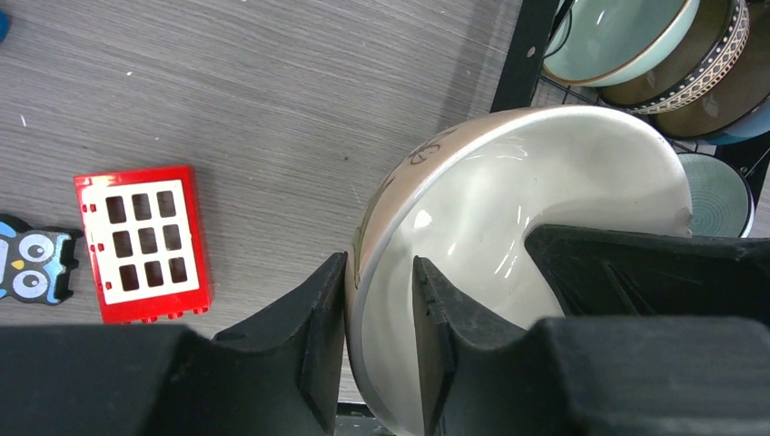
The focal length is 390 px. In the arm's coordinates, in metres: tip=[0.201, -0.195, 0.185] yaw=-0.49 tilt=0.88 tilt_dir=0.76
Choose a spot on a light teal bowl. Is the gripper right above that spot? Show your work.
Light teal bowl: at (616, 38)
Going straight down, the gripper lands at: (304, 231)
Error right in the image: about 0.241 m
Error up in the image: about 0.156 m
Image right, in the arm's axes = (cos(yaw), sin(yaw)) = (cos(-0.49), sin(-0.49)) = (0.882, -0.471)
Image up, in the arm's axes = (-sin(yaw), cos(yaw)) = (0.471, 0.882)
Move = error right * image right + error up * image up = 0.241 * (0.882, -0.471) + 0.156 * (0.471, 0.882) = (0.286, 0.024) m
Goal = tip + move = (0.201, -0.195) + (0.286, 0.024) = (0.487, -0.171) m
Length of the move = sqrt(0.286^2 + 0.024^2) = 0.287 m
Lined up (within 0.02 m)? 0.287 >= 0.02, so no
